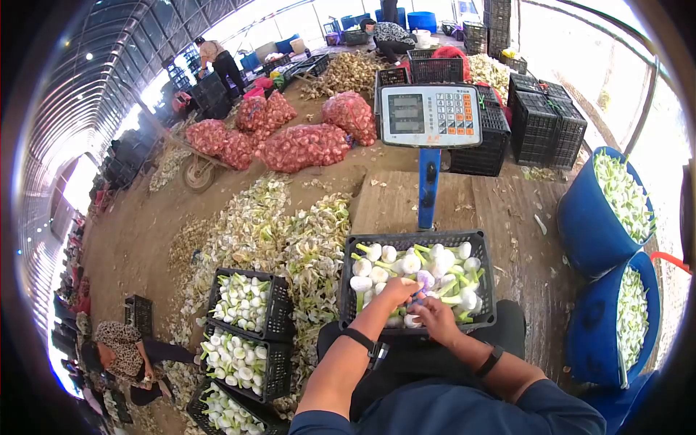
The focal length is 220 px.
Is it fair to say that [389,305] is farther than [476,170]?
No

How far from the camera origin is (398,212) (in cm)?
110.6

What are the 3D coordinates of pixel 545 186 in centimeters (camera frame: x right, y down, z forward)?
(119.2, -17.6, 104.5)

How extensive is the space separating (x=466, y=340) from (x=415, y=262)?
302 millimetres

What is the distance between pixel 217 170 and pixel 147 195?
1835mm

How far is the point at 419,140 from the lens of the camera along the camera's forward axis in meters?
0.488

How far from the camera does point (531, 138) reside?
1119 millimetres

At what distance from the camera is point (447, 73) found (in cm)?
158.0

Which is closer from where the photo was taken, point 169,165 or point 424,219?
point 424,219

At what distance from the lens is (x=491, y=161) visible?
3.417 feet

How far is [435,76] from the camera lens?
1.612 meters

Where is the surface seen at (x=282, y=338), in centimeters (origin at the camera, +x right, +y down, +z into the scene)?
(-35.4, 58.2, 88.4)

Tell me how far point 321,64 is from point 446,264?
10.335ft

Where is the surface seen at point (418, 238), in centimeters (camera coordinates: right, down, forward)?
(18.7, 7.5, 68.3)

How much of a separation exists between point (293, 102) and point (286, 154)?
1.341m

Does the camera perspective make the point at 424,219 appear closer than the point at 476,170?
Yes

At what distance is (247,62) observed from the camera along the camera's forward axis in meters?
3.737

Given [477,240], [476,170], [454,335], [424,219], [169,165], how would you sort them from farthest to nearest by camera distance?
1. [169,165]
2. [476,170]
3. [424,219]
4. [477,240]
5. [454,335]

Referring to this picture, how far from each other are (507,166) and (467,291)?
49.72 inches

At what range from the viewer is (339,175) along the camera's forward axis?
1.462 metres

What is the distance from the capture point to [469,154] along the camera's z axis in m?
1.048

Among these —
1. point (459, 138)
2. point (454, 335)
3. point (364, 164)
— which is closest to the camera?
point (454, 335)

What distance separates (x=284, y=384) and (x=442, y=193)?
1265 mm
